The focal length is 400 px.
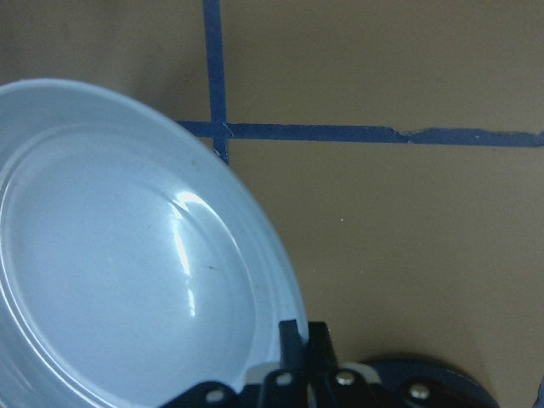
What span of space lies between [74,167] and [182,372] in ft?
0.374

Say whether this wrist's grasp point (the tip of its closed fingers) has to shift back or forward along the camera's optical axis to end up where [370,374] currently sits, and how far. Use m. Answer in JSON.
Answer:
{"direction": "back", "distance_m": 0.041}

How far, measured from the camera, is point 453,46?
0.694 feet

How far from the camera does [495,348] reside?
0.280 meters

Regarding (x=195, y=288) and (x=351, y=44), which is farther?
(x=351, y=44)

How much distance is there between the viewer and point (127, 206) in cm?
18.2

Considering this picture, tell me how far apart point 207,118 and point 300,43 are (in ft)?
0.235

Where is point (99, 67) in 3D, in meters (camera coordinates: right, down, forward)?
(-0.109, -0.085, 0.245)

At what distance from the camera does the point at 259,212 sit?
0.544 feet

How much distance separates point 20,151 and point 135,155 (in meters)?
0.055

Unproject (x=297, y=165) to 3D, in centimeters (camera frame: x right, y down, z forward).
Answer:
(1.5, -2.5, 25.0)

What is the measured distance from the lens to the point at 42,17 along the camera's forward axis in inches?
9.40

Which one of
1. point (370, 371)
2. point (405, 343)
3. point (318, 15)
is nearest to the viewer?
point (370, 371)

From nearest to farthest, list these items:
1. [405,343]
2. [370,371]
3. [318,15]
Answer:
[370,371]
[318,15]
[405,343]

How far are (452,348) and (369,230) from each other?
0.371 ft

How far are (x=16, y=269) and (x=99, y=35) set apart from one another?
143 millimetres

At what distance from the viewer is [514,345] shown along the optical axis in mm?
277

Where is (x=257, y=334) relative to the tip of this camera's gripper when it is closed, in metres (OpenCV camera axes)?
(-0.019, 0.003, 0.024)

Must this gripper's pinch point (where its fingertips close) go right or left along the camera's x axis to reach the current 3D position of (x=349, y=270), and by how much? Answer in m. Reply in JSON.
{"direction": "right", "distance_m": 0.041}

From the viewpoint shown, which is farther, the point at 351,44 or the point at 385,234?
the point at 385,234

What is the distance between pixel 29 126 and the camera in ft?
0.549

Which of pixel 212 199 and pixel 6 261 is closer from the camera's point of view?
pixel 212 199

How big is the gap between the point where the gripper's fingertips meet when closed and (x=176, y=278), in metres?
0.070

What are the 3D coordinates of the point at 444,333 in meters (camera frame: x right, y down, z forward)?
(0.122, 0.093, 0.282)

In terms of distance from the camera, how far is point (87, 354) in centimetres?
21.1

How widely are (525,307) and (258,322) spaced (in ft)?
0.637

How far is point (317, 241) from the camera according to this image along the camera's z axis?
0.882 feet
